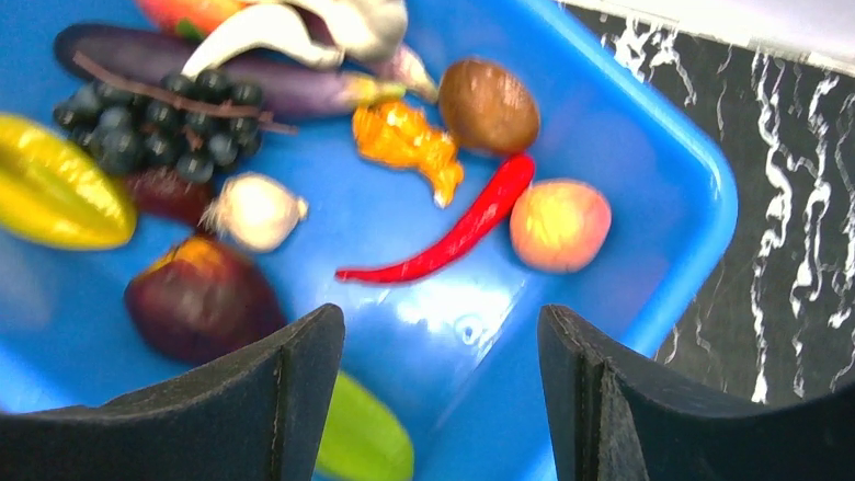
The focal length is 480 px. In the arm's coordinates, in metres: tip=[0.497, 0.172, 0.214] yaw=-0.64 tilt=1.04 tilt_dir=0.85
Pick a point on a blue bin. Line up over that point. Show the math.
Blue bin: pixel (440, 338)
Spot straight below the gripper: (409, 323)
Error right in the image ≈ 0.022 m
Error up in the image ≈ -0.010 m
Image right, in the arm's axes = (cos(yaw), sin(yaw)) = (cos(-0.64), sin(-0.64)) = (0.802, -0.597)
Image up, in the arm's axes = (-sin(yaw), cos(yaw)) = (0.597, 0.802)
Move = error right · image right + error up · image up = 0.022 · (0.802, -0.597) + (-0.010) · (0.597, 0.802) = (0.012, -0.021) m
New position = tip + move = (0.497, 0.172) + (0.012, -0.021) = (0.509, 0.151) m
Length of the move = √(0.012² + (-0.021)²) = 0.024 m
Lined up to begin with (within 0.02 m)? 0.024 ≥ 0.02, so no
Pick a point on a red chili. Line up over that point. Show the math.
Red chili: pixel (492, 206)
Spot straight below the gripper: (409, 323)
Error right in the image ≈ 0.055 m
Error up in the image ≈ 0.080 m
Image right, in the arm's axes = (cos(yaw), sin(yaw)) = (cos(-0.64), sin(-0.64)) = (0.802, -0.597)
Image up, in the arm's axes = (-sin(yaw), cos(yaw)) = (0.597, 0.802)
Move = error right · image right + error up · image up = 0.055 · (0.802, -0.597) + 0.080 · (0.597, 0.802) = (0.092, 0.031) m
New position = tip + move = (0.497, 0.172) + (0.092, 0.031) = (0.589, 0.203) m
Length of the move = √(0.092² + 0.031²) = 0.097 m
Lined up to begin with (within 0.02 m)? 0.097 ≥ 0.02, so no
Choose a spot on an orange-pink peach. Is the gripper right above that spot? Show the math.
Orange-pink peach: pixel (559, 217)
Spot straight below the gripper: (409, 323)
Error right in the image ≈ 0.090 m
Error up in the image ≈ 0.066 m
Image right, in the arm's axes = (cos(yaw), sin(yaw)) = (cos(-0.64), sin(-0.64)) = (0.802, -0.597)
Image up, in the arm's axes = (-sin(yaw), cos(yaw)) = (0.597, 0.802)
Move = error right · image right + error up · image up = 0.090 · (0.802, -0.597) + 0.066 · (0.597, 0.802) = (0.112, -0.001) m
New position = tip + move = (0.497, 0.172) + (0.112, -0.001) = (0.609, 0.171) m
Length of the move = √(0.112² + (-0.001)²) = 0.112 m
Lined up (within 0.02 m)? 0.112 ≥ 0.02, so no
